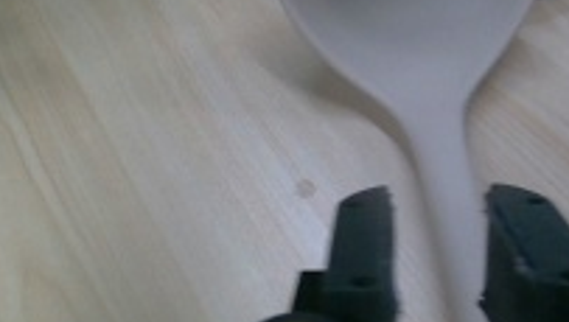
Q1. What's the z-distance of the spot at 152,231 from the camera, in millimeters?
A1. about 187 millimeters

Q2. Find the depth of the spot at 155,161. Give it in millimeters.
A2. about 204 millimeters

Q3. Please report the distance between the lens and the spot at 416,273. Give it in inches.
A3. about 6.4 inches

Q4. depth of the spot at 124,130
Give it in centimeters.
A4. about 21.5 centimeters

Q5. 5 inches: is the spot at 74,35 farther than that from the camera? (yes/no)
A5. yes

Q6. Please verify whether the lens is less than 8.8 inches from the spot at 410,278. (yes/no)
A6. yes

